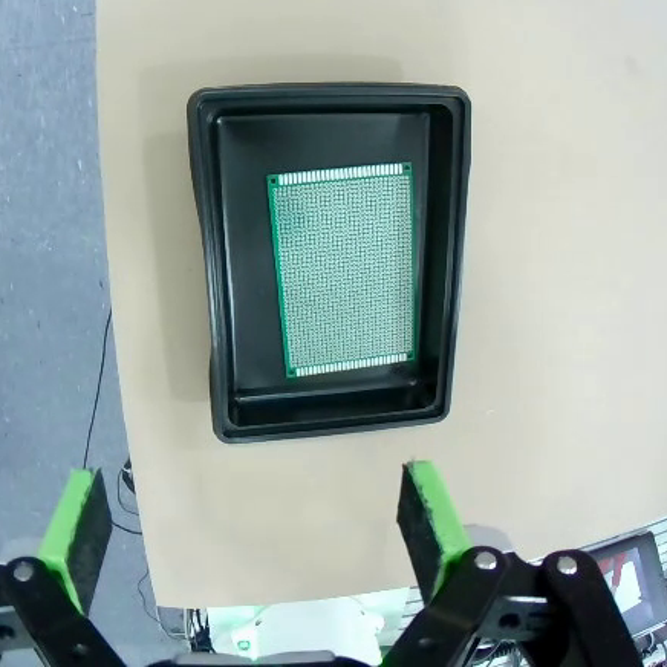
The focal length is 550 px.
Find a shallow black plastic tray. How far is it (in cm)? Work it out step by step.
Pixel: (251, 132)
Edges: (207, 266), (460, 248)
Apparent size = √((460 − 207)² + (266 − 248)²) = 254 px
Real size ≈ 13.2 cm
Depth = focal length × real size ÷ apparent size = 550 × 13.2 ÷ 254 = 28.6 cm
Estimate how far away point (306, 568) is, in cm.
38.6
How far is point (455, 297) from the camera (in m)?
0.282
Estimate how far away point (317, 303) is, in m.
0.310
